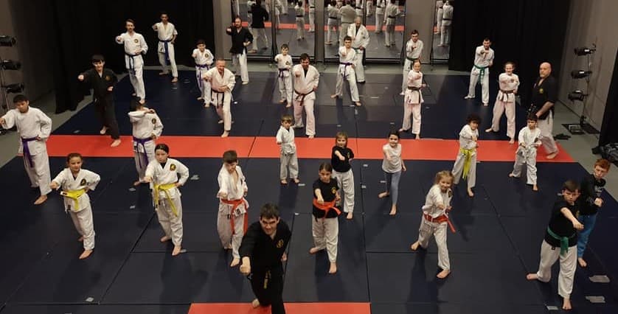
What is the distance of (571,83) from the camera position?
39.0 feet

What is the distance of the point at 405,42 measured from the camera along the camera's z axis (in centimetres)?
1528

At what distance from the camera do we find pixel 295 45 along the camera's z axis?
1558 cm

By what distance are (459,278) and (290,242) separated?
205cm

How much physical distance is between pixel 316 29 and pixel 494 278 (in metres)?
10.5

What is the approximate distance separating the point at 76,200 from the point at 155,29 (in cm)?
786

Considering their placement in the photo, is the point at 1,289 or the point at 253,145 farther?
the point at 253,145

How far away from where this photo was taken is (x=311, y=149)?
9719 mm

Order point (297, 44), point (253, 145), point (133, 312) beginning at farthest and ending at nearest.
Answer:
point (297, 44)
point (253, 145)
point (133, 312)

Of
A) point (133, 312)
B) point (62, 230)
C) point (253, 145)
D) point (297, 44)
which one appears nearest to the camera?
point (133, 312)

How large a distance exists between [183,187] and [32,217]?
2043 millimetres

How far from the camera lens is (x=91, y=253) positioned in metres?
6.70

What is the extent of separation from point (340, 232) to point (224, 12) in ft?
32.1

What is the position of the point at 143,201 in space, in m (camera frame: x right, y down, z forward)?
(-2.35, 0.63, 7.91)

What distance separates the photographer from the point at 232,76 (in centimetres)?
1002

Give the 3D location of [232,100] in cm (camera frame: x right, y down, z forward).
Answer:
(-168, -124, 1228)

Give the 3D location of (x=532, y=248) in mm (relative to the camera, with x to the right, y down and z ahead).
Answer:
(2732, 1121, 6805)

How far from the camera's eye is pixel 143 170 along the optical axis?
8.23 meters

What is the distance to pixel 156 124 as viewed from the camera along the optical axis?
7.94 metres

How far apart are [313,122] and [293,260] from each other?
402 centimetres

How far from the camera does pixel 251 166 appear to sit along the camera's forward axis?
9.05 m

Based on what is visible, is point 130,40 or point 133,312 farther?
point 130,40

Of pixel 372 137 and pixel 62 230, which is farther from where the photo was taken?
pixel 372 137
